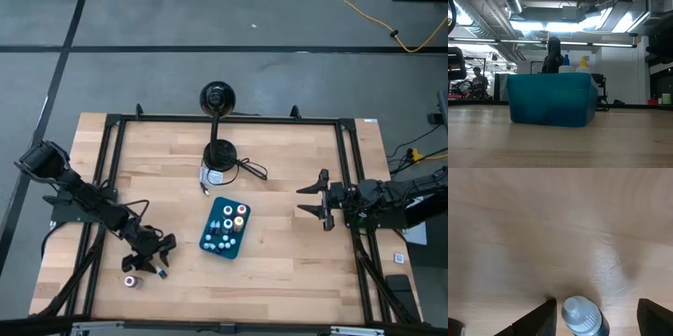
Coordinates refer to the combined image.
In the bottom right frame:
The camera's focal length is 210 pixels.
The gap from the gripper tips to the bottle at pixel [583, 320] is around 0.7 inches.
